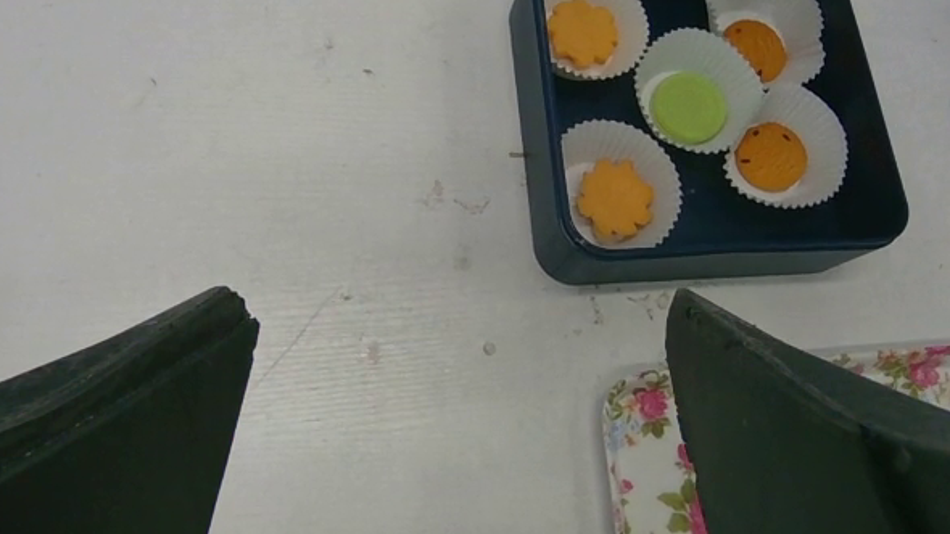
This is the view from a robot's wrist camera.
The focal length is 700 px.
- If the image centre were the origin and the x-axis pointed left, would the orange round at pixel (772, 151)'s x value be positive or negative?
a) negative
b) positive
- a) negative
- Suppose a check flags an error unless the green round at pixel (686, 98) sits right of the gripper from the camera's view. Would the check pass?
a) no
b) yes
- b) yes
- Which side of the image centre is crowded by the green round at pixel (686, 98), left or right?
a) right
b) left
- a) right
